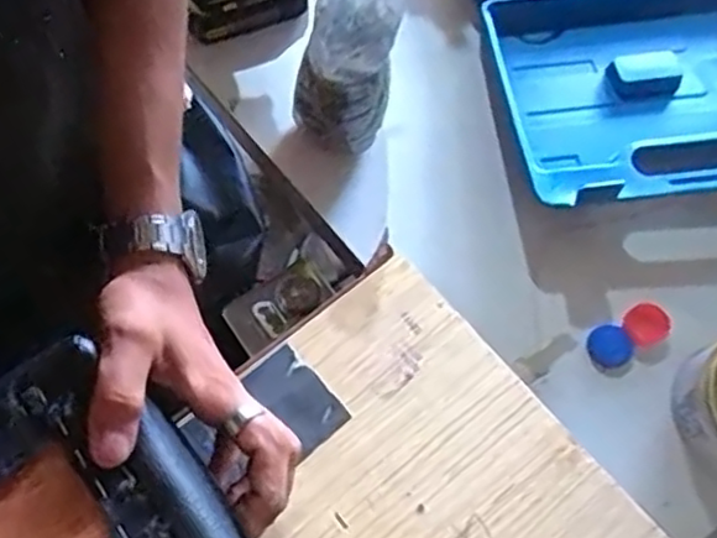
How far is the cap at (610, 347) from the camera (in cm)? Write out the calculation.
Endpoints: (585, 346), (634, 346)
True span ≈ 3.6 cm
Span in the image = 634 - 585 = 49 px
Focal length ≈ 770 px
Depth = focal length · true span / span in the image = 770 · 3.6 / 49 = 56.6 cm
